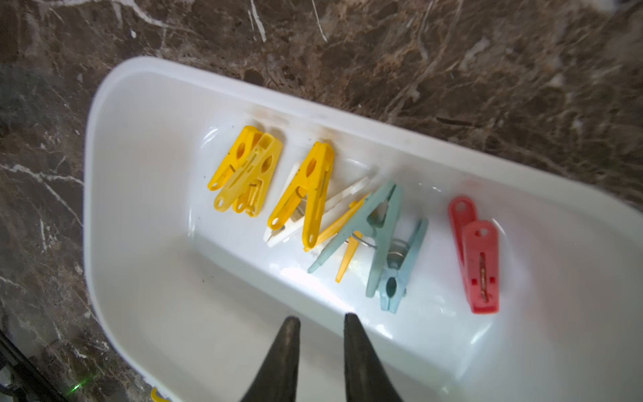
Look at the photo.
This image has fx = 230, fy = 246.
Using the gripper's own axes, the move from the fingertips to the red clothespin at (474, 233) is 0.07 m right, 0.03 m up and 0.02 m forward.
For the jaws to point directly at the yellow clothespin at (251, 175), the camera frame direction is up.
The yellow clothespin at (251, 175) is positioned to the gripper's left.
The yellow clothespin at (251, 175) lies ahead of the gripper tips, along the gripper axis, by 0.07 m.
